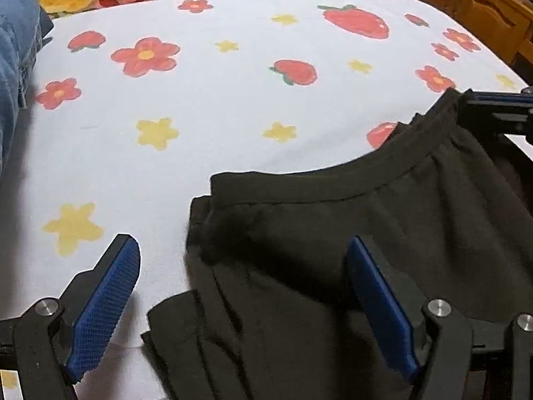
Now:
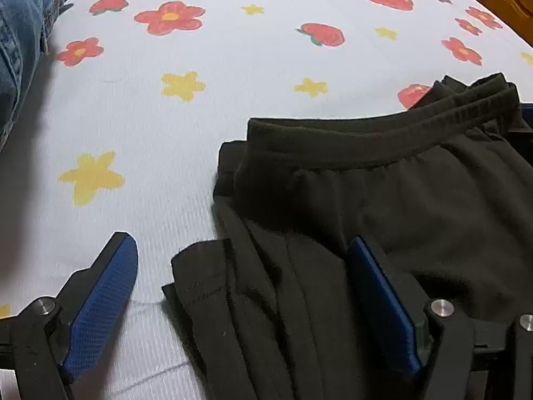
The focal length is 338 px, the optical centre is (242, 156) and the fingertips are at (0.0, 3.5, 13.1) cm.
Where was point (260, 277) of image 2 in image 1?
[224, 324]
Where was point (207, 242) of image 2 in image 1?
[178, 295]
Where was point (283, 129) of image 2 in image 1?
[250, 180]
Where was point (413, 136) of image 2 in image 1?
[379, 169]
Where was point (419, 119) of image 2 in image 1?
[386, 153]
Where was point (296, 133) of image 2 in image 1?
[262, 181]
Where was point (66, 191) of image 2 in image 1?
[51, 241]
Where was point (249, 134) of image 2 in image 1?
[216, 187]
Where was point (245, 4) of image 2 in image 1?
[220, 40]
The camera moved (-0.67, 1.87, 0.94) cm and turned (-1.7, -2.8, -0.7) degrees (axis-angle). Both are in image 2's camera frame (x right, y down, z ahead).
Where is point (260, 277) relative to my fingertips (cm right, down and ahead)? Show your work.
Match in image 1: (224, 324)
Lens distortion: too large to triangulate
Depth by eye ≈ 10.2 cm
Right of the camera ≈ 0.6 cm
Down from the camera ≈ 3.8 cm
From the fingertips = (right, down, depth) − fingertips = (0.6, 3.8, 10.2) − (0.0, 3.5, 13.1) = (0.6, 0.3, -2.9) cm
Between the fingers? maybe
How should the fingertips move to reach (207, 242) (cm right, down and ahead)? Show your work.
Match in image 1: (178, 295)
Lens distortion: too large to triangulate
Depth by eye ≈ 11.2 cm
Right of the camera = (x − centre x) × depth ÷ focal length = (207 − 242) × 11.2 ÷ 338 = -1.2 cm
Down from the camera = (y − centre y) × depth ÷ focal length = (242 − 156) × 11.2 ÷ 338 = 2.8 cm
From the fingertips = (right, down, depth) − fingertips = (-1.2, 2.8, 11.2) − (0.0, 3.5, 13.1) = (-1.2, -0.7, -1.9) cm
Between the fingers? yes
